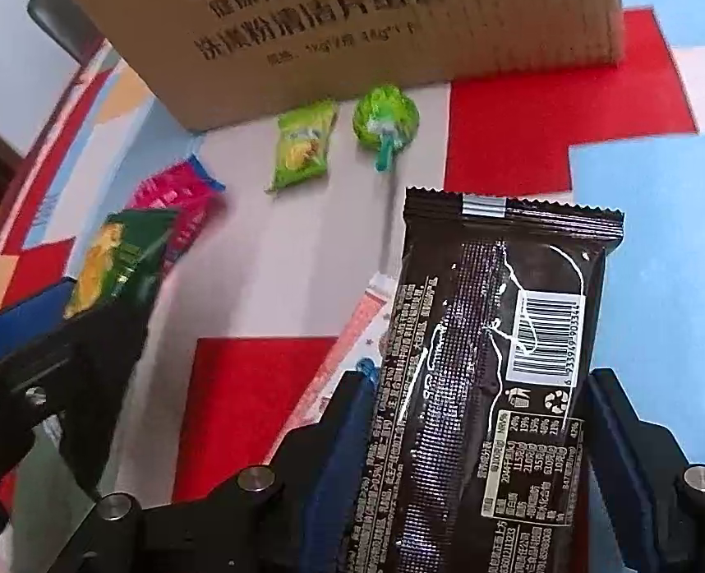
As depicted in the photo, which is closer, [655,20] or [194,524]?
[194,524]

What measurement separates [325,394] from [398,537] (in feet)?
0.189

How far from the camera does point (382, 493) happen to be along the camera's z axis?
112 millimetres

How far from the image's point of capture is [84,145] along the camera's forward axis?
0.371 metres

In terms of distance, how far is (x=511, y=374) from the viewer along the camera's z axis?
112 mm

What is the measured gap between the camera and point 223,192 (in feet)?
0.792

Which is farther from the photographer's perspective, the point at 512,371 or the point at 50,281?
the point at 50,281

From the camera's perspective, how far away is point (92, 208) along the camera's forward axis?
0.310 meters

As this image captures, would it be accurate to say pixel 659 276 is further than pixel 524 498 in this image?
Yes

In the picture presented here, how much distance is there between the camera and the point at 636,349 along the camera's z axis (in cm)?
12.6

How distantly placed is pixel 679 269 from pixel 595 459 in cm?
7.0

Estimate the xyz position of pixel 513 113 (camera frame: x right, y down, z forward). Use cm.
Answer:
(6.1, -6.8, 18.3)

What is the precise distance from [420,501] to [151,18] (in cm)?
21.8

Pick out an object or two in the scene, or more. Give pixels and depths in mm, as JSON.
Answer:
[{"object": "dark brown snack bar", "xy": [486, 419], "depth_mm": 111}]

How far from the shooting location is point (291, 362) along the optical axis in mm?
180

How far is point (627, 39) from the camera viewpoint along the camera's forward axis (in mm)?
174

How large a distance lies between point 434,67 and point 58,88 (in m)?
1.121

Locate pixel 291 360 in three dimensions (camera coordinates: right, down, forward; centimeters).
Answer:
(-2.2, 2.6, 18.0)
